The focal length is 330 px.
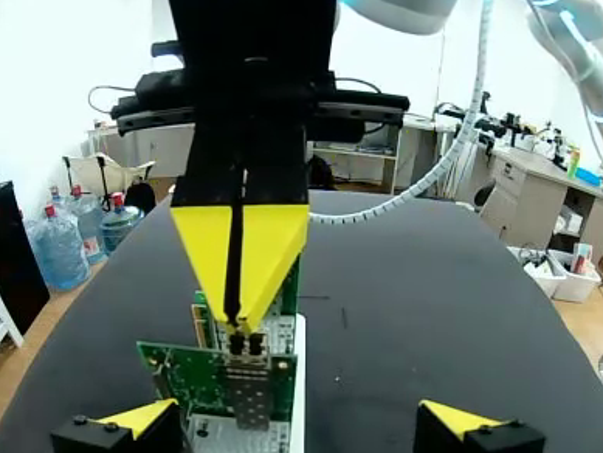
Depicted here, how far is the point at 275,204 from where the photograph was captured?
106 mm

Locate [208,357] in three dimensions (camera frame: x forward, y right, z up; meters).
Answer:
(0.108, -0.034, -0.047)

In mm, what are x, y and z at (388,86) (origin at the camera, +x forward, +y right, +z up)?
(2668, 761, 1282)

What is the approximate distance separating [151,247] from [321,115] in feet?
1.37

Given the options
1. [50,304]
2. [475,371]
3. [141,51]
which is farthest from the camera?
[141,51]

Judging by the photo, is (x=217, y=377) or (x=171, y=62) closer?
(x=217, y=377)

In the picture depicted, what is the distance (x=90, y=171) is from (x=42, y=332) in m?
1.04

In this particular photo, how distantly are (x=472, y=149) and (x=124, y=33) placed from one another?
3.24 meters

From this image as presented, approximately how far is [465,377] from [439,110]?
2389 millimetres

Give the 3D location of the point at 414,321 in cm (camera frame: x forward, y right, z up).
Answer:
(35.0, 13.2, -10.7)

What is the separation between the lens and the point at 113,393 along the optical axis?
23.5cm

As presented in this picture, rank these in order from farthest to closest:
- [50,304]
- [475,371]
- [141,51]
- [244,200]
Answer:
[141,51]
[50,304]
[475,371]
[244,200]

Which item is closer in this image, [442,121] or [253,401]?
[253,401]

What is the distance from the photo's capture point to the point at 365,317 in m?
0.36

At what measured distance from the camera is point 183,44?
12.6cm

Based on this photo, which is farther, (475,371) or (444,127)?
(444,127)

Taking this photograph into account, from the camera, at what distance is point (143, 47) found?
8.456 feet

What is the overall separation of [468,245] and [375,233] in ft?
0.58

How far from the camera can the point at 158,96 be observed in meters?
0.14

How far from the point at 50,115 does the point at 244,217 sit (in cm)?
259.5

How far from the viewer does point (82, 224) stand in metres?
1.61

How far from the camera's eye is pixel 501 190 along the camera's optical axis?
70.22 inches

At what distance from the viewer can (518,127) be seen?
172.7 centimetres
